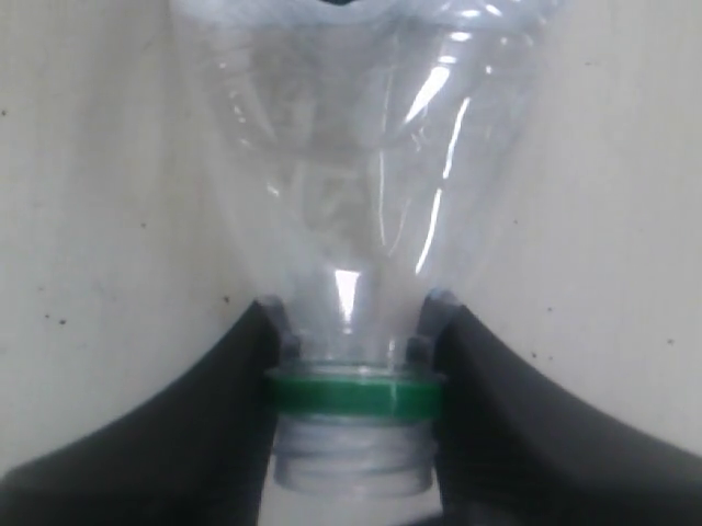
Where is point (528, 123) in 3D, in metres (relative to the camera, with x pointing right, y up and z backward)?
(0.045, 0.029, -0.135)

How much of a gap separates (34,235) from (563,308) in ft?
0.430

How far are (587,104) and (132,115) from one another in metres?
0.113

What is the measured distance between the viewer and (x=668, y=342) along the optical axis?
129 mm

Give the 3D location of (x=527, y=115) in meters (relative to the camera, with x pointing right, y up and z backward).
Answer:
(0.044, 0.031, -0.135)

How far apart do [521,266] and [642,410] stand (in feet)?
0.142

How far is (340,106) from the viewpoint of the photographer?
5.21 inches

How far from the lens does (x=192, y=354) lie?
13.3 centimetres

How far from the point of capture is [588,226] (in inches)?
5.23

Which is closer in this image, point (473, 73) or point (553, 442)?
point (553, 442)

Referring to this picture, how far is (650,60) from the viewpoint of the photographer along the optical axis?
0.133 meters

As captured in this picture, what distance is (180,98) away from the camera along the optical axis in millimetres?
136

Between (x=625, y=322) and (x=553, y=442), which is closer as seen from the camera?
(x=553, y=442)

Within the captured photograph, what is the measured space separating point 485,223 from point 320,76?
54 mm

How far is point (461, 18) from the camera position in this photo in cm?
13.3

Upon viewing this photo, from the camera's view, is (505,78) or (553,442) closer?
(553,442)

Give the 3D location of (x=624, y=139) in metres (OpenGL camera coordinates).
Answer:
(0.067, 0.024, -0.133)

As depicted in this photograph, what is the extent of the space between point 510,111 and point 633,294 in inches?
2.09

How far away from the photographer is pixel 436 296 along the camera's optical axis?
133mm

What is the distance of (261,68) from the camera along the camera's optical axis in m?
0.133
